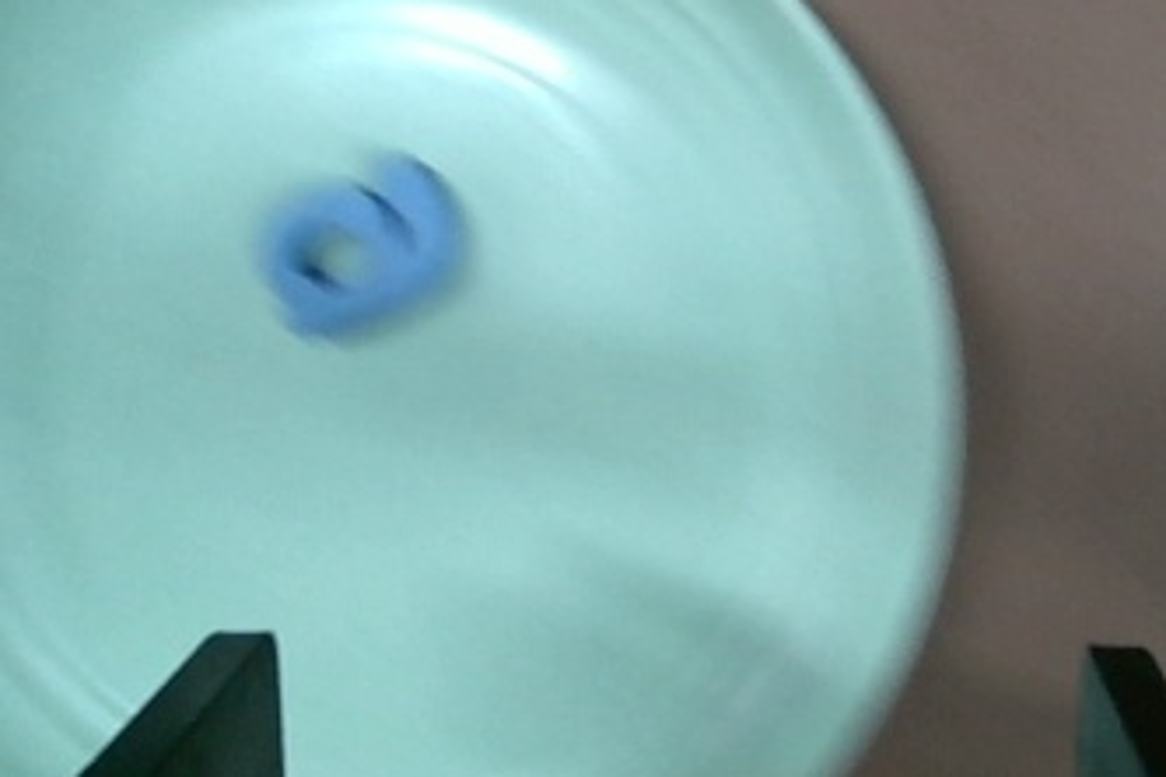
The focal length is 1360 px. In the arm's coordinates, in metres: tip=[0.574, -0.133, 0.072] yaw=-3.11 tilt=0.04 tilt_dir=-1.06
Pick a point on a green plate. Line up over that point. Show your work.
Green plate: pixel (590, 530)
Where the gripper would land: (716, 530)
Offset right in the picture ≈ -0.022 m
Offset up in the picture ≈ 0.000 m
Picture right, in the arm's axes = (cos(yaw), sin(yaw)) = (cos(-3.11), sin(-3.11)) = (-1.000, -0.032)
Picture up, in the arm's axes = (-sin(yaw), cos(yaw)) = (0.032, -1.000)
Move = offset right * picture right + offset up * picture up = -0.022 * (-1.000, -0.032) + 0.000 * (0.032, -1.000) = (0.022, 0.001) m
Target = tip + move = (0.574, -0.133) + (0.022, 0.001) = (0.596, -0.132) m
Distance to move = sqrt(0.022^2 + 0.001^2) = 0.022 m
Already lined up (within 0.02 m)? 0.022 >= 0.02, so no
